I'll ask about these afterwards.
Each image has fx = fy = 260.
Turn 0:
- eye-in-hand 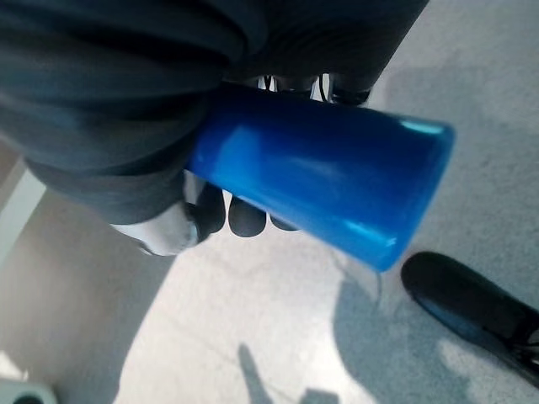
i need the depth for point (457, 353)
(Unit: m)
0.305
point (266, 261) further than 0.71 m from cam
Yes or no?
no
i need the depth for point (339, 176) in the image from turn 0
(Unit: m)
0.066
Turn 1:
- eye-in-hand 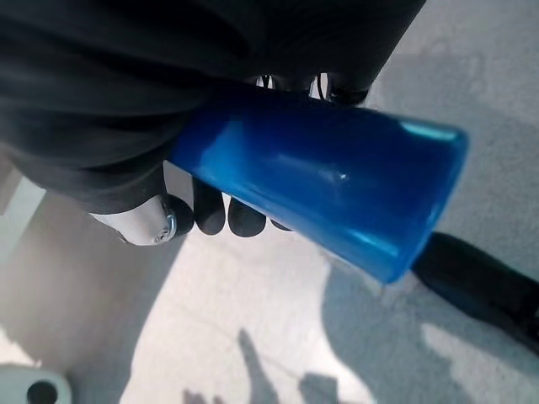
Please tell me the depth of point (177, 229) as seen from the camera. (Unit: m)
0.108
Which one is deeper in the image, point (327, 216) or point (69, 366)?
point (69, 366)
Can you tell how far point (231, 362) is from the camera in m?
0.367
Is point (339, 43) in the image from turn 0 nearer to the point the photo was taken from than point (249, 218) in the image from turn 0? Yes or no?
yes
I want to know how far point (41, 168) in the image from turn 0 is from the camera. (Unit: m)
0.061
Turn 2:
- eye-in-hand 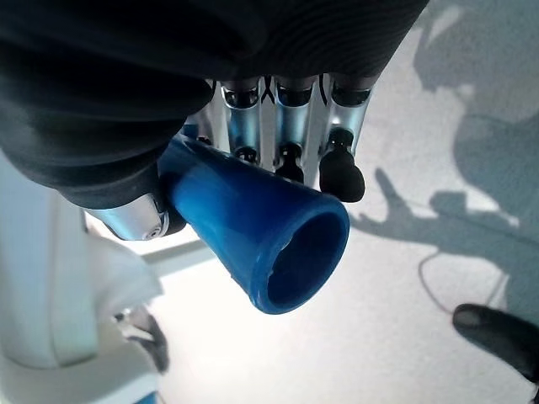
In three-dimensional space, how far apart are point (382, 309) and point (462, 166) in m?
0.306
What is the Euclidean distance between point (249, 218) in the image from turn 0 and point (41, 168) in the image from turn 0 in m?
0.071
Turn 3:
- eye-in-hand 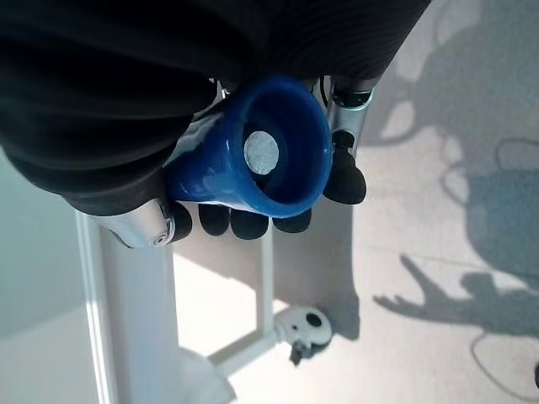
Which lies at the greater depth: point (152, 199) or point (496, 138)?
point (496, 138)
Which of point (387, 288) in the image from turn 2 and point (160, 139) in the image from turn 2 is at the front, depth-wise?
point (160, 139) in the image from turn 2
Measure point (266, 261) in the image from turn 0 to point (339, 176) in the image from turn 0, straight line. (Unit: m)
0.330
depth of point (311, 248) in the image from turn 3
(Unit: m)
0.687
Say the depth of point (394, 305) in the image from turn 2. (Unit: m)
0.518
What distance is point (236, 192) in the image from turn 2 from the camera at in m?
0.081
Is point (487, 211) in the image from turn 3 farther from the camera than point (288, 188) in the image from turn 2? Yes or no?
yes
